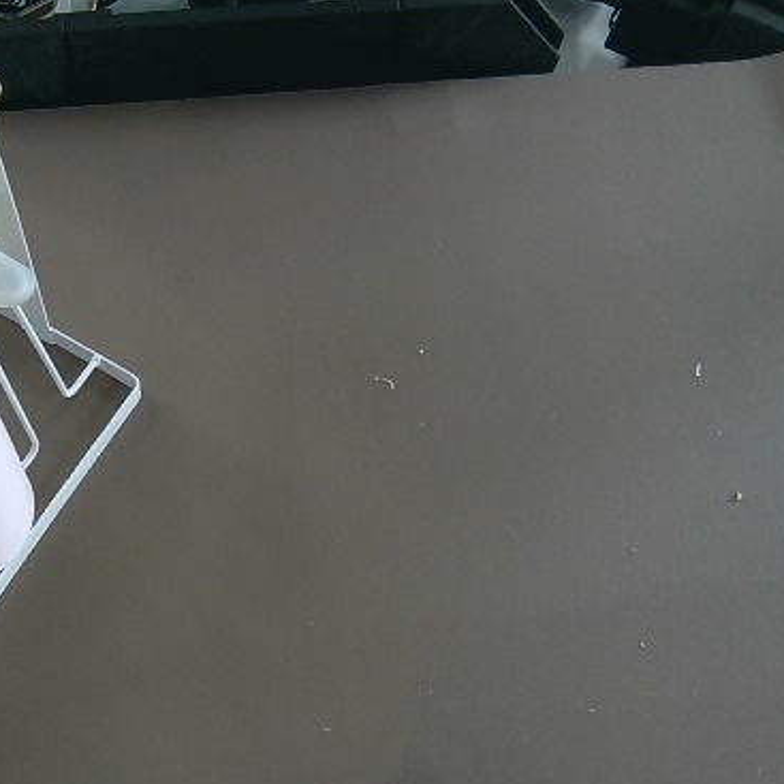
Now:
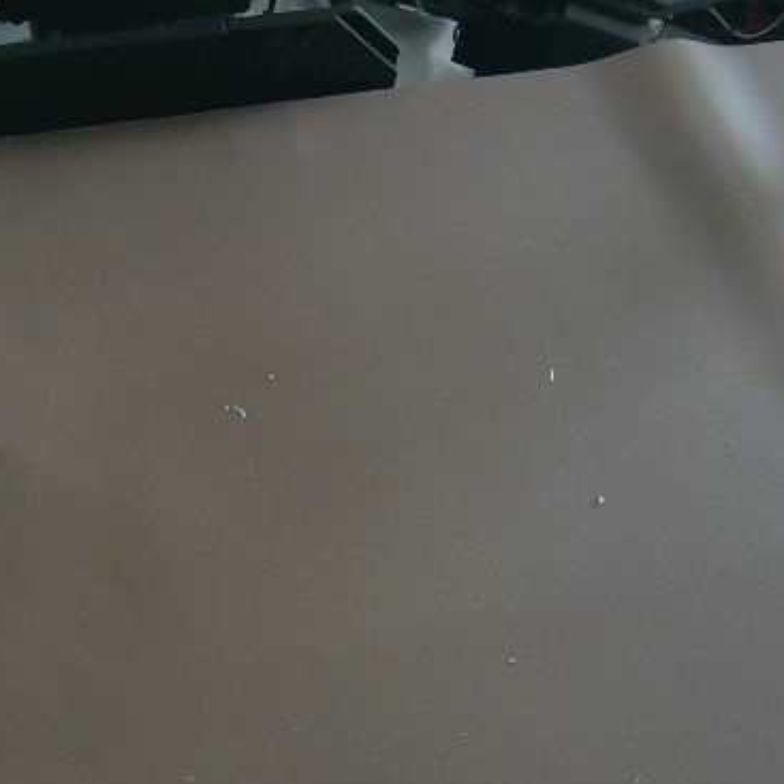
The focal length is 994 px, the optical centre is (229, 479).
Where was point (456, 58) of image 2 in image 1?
[609, 44]
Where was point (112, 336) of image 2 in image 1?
[268, 301]
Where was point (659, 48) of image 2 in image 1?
out of view
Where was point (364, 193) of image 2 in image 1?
[520, 176]
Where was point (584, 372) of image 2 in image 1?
[730, 370]
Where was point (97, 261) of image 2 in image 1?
[257, 227]
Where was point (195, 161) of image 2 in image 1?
[356, 134]
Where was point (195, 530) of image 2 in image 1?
[341, 495]
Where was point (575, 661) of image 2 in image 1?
[705, 651]
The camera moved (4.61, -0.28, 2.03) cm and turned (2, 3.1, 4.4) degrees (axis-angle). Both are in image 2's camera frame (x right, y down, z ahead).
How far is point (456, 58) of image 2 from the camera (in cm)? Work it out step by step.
In image 1: (609, 44)
Lens distortion: small
Without the rotation = (609, 44) rotated by (-2, -3.1, -4.4) degrees = (512, 67)
Parallax in x = 512 - 456 = 56 px
Pixels from centre = 512 - 229 = 283 px
Depth = (focal length × move right - pixels from centre × move ahead) / parallax = (994 × 4.61 - 283 × 2.03) / 56 = (4582.34 - 574.49) / 56 = 4007.85 / 56 = 71.6 cm
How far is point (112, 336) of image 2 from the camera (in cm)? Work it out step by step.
In image 1: (268, 301)
Lens distortion: small
Without the rotation = (268, 301) rotated by (-2, -3.1, -4.4) degrees = (202, 336)
Parallax in x = 202 - 112 = 90 px
Pixels from centre = 202 - 229 = -27 px
Depth = (focal length × move right - pixels from centre × move ahead) / parallax = (994 × 4.61 - (-27) × 2.03) / 90 = (4582.34 - (-54.81)) / 90 = 4637.15 / 90 = 51.5 cm
